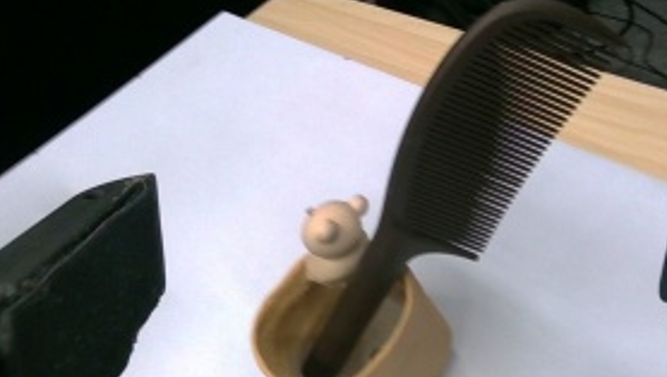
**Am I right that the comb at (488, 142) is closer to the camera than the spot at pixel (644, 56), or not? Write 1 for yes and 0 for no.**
1

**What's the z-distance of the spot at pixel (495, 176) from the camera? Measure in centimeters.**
20 cm

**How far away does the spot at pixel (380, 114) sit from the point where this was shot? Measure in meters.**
0.41 m

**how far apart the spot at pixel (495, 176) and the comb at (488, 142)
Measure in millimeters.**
16 mm

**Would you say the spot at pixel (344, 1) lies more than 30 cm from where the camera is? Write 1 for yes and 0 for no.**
1

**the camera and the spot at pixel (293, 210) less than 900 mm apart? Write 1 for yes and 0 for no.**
1

